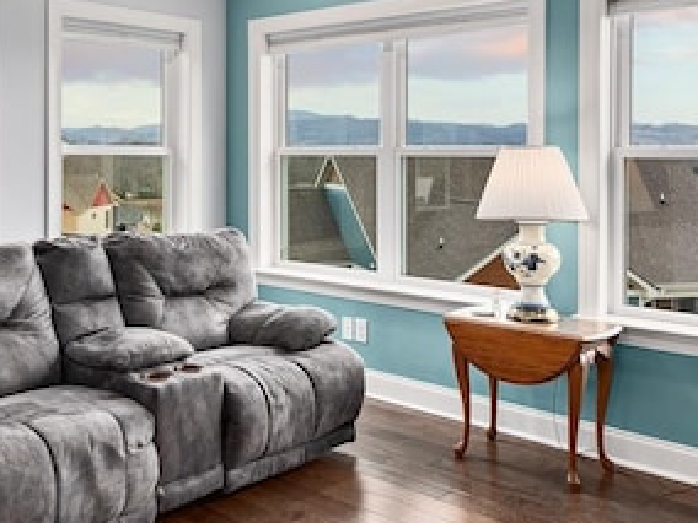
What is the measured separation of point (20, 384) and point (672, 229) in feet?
9.01

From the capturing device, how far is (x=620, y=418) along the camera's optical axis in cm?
386

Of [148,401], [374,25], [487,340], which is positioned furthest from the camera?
[374,25]

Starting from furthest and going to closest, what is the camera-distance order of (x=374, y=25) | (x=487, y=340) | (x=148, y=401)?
(x=374, y=25) → (x=487, y=340) → (x=148, y=401)

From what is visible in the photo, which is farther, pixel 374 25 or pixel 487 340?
pixel 374 25

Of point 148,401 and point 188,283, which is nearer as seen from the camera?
point 148,401

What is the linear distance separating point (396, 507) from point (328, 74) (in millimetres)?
2614

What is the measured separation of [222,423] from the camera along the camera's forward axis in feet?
11.0

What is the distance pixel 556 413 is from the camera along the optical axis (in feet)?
13.4

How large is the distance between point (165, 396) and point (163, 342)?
345 millimetres

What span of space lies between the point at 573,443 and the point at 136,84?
10.3 feet

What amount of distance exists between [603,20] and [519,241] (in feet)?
3.41

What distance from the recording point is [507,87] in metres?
4.25

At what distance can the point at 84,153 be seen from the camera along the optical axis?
4.74 metres

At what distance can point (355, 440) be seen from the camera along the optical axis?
4.04 metres

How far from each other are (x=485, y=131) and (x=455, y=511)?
6.29 feet

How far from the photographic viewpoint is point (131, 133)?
502 centimetres

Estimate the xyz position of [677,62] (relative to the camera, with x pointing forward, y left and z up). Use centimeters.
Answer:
(371, -141, 87)

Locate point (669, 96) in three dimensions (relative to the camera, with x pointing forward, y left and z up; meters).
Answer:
(3.74, -1.38, 0.72)

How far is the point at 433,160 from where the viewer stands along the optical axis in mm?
4607

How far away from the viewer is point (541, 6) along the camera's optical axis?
154 inches

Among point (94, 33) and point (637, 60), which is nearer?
point (637, 60)

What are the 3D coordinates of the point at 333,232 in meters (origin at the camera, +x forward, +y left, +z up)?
(5.10, 0.10, 0.19)
